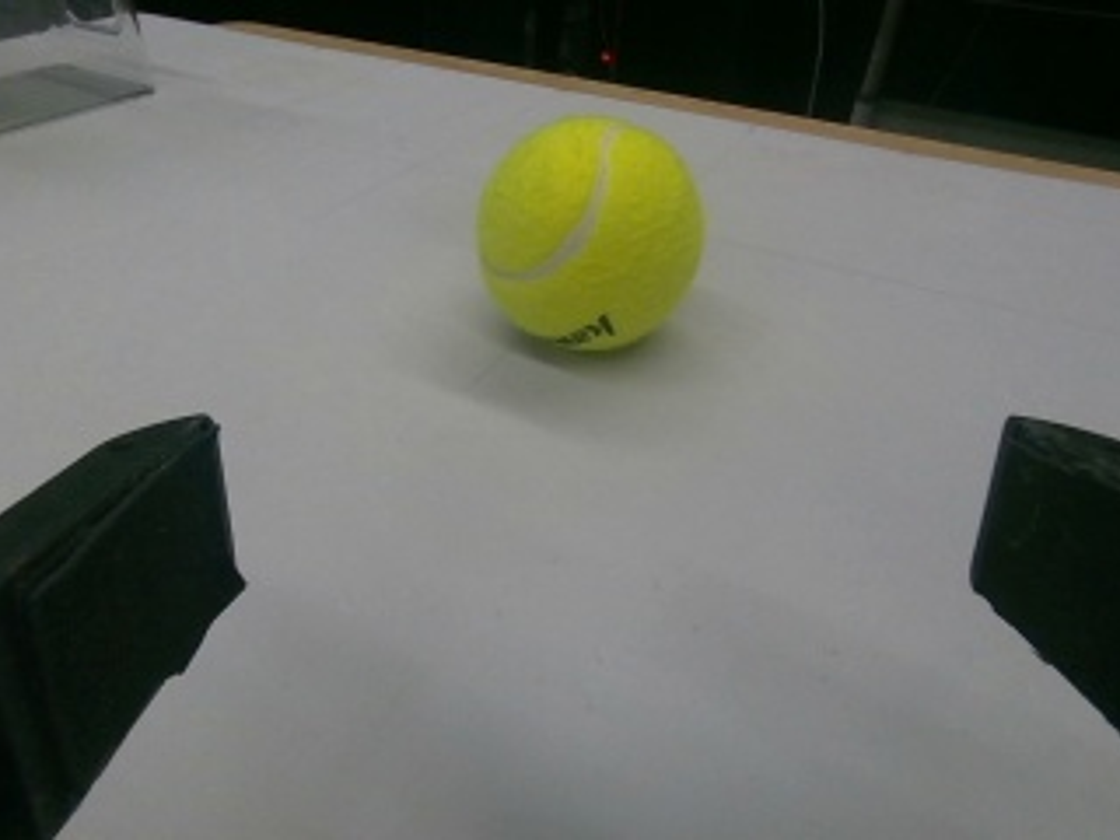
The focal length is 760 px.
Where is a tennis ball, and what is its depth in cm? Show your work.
Pixel: (593, 211)
Endpoints: (589, 117), (589, 348)
Size in the image = 348 - 117 = 231 px
True size ~ 6.2 cm
Distance = focal length * true size / size in the image = 760 * 6.2 / 231 = 20.4 cm
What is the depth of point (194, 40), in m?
0.534
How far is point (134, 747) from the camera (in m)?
0.135
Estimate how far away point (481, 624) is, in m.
0.157
